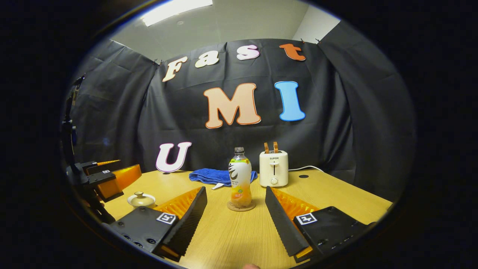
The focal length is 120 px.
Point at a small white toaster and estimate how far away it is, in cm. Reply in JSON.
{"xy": [273, 169], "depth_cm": 39.4}
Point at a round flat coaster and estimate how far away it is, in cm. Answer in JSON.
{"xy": [241, 206], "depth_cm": 27.2}
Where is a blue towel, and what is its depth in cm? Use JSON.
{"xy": [218, 176], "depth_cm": 51.7}
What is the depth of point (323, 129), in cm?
54.5
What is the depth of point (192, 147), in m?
0.724
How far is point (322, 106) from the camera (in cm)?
54.4
